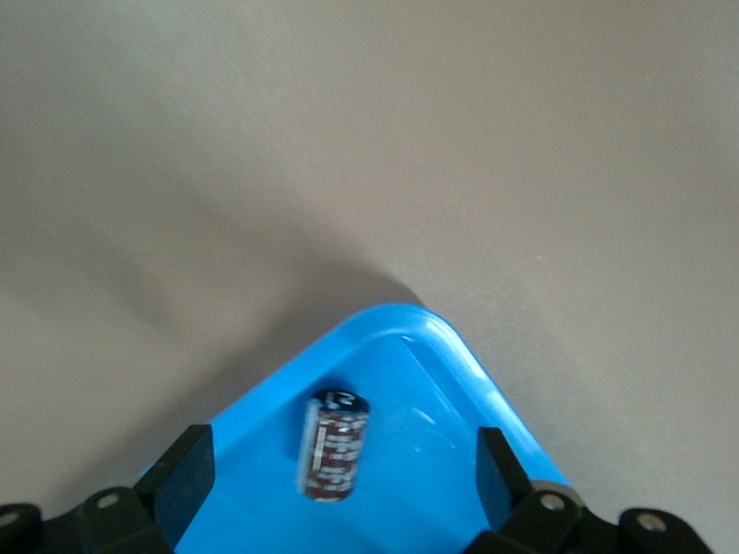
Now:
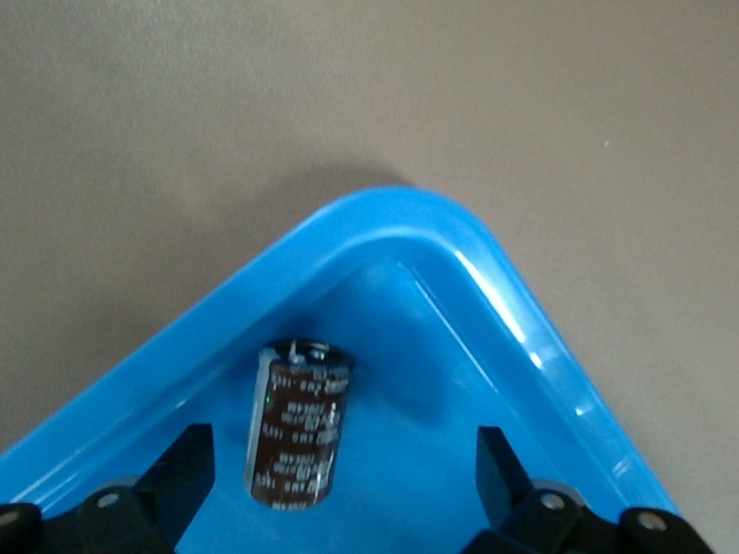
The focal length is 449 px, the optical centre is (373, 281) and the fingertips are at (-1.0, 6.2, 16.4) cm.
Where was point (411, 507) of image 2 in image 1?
[411, 504]
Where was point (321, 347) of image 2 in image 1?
[350, 397]
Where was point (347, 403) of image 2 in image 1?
[366, 435]
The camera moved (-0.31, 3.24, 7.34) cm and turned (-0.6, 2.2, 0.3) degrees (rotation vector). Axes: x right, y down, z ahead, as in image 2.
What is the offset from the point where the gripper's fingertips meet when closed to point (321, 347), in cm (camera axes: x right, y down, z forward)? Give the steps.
In image 1: (350, 397)
Lens distortion: small
With the camera's turn undone = (350, 397) rotated by (0.6, -2.2, -0.3) degrees = (333, 392)
Parallax in y = 392 − 347 = 45 px
Pixels from centre = 392 − 281 = 111 px
Depth = (focal length × move down − pixels from centre × move ahead) / parallax = (449 × 3.24 − 111 × 7.34) / 45 = (1454.76 − 814.74) / 45 = 640.02 / 45 = 14.2 cm
Right of the camera = (x − centre x) × depth / focal length = (321 − 373) × 14.2 / 449 = -1.6 cm
Down from the camera = (y − centre y) × depth / focal length = (347 − 281) × 14.2 / 449 = 2.1 cm
From the fingertips = (right, down, depth) − fingertips = (-1.6, 2.1, 14.2) − (-1.0, 6.2, 16.4) = (-0.6, -4.1, -2.2) cm
Between the fingers? no
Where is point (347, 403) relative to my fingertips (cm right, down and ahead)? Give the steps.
In image 1: (366, 435)
Lens distortion: small
With the camera's turn undone = (366, 435) rotated by (0.6, -2.2, -0.3) degrees = (350, 430)
Parallax in y = 430 − 403 = 27 px
Pixels from centre = 430 − 281 = 149 px
Depth = (focal length × move down − pixels from centre × move ahead) / parallax = (449 × 3.24 − 149 × 7.34) / 27 = (1454.76 − 1093.66) / 27 = 361.1 / 27 = 13.4 cm
Right of the camera = (x − centre x) × depth / focal length = (347 − 373) × 13.4 / 449 = -0.8 cm
Down from the camera = (y − centre y) × depth / focal length = (403 − 281) × 13.4 / 449 = 3.6 cm
From the fingertips = (right, down, depth) − fingertips = (-0.8, 3.6, 13.4) − (-1.0, 6.2, 16.4) = (0.2, -2.6, -3.0) cm
Between the fingers? no
